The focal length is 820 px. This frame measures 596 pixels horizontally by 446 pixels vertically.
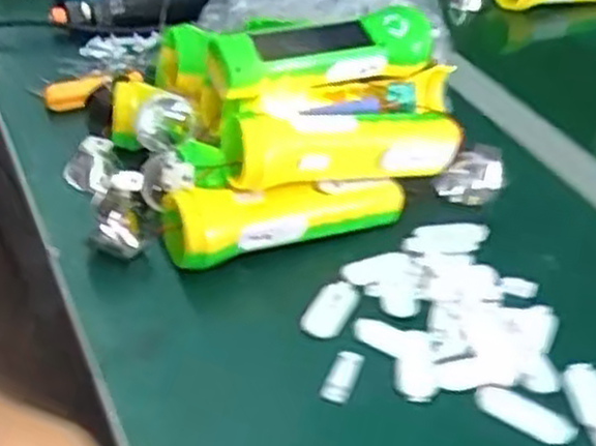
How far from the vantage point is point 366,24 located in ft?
1.965

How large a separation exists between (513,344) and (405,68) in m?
0.219

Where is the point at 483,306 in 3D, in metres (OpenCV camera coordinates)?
(0.120, 0.054, 0.544)

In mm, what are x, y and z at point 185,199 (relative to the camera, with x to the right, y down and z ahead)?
(-73, -16, 535)

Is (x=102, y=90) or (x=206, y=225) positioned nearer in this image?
(x=206, y=225)

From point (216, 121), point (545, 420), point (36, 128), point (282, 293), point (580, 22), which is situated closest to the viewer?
point (545, 420)

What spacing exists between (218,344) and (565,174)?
1.146ft

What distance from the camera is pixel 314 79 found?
1.925 ft

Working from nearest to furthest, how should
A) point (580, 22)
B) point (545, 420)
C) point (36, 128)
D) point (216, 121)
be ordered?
point (545, 420) < point (216, 121) < point (36, 128) < point (580, 22)

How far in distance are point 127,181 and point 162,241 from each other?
63mm

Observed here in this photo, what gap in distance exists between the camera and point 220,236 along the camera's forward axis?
20.84 inches

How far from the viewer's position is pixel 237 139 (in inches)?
21.43

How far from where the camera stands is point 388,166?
585 mm

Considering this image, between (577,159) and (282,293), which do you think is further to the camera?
(577,159)

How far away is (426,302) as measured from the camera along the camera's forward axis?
0.544 metres

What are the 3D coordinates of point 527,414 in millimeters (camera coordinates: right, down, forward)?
(131, 109, 486)

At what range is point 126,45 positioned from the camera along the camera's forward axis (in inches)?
30.82

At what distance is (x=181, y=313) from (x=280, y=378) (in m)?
0.077

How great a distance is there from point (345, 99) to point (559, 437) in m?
0.268

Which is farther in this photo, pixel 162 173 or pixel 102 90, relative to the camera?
pixel 102 90

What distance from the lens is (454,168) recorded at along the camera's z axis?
1.973 feet

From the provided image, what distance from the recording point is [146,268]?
55.5 centimetres

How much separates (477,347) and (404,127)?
15.9 cm
